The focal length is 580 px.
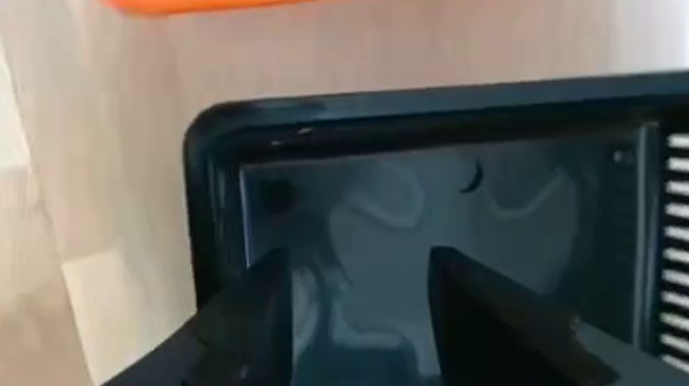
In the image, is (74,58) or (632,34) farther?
(632,34)

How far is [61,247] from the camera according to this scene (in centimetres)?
26.8

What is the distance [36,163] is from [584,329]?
254 millimetres

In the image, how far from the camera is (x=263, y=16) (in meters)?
0.286

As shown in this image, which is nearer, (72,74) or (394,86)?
(72,74)

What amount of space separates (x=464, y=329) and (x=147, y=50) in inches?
9.06

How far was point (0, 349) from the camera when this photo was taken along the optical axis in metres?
0.264

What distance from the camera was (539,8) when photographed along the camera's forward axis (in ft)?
1.112

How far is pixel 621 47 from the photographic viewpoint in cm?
36.2

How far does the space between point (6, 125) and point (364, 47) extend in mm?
178

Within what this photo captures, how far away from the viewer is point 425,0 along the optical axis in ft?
1.032

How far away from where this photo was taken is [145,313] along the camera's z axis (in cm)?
28.5

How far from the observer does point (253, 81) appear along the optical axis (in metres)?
0.289

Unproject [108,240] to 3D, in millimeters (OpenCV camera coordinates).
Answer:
(-115, 23, 274)

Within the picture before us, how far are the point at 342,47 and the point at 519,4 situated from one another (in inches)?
4.34

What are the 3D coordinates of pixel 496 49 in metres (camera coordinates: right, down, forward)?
(0.086, -0.082, 0.333)
